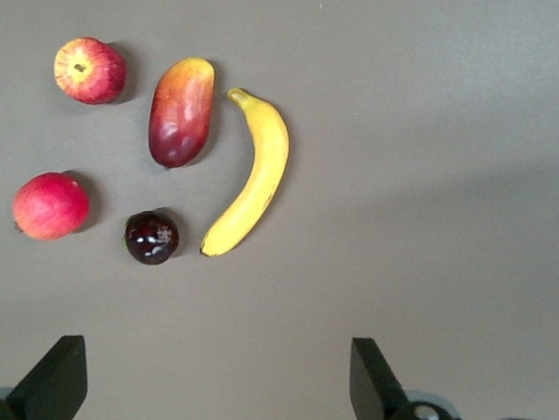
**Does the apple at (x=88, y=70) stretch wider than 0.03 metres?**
Yes

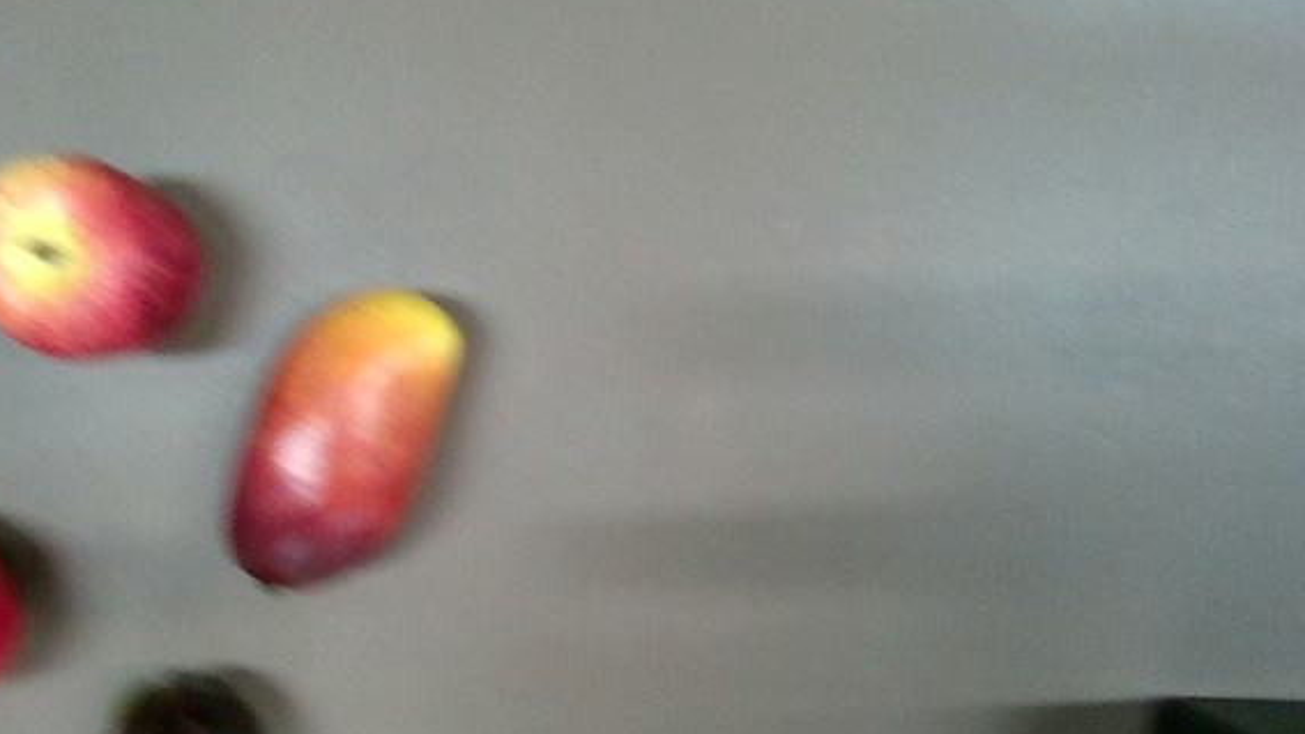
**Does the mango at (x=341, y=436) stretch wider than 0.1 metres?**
No

